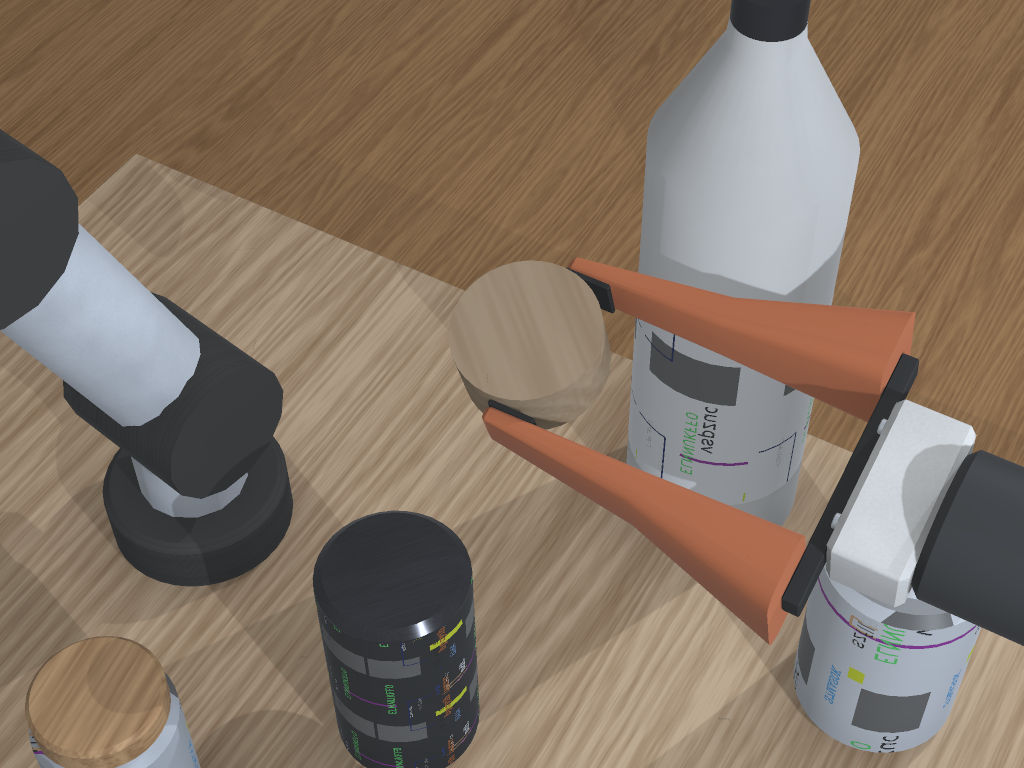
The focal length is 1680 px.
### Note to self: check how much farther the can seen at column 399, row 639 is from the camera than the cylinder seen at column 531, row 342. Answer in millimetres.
Around 130 millimetres.

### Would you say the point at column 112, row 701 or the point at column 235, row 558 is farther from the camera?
The point at column 235, row 558.

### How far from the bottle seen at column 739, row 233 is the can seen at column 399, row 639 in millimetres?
Around 213 millimetres.

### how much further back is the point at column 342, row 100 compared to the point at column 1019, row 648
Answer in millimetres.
Around 1208 millimetres.

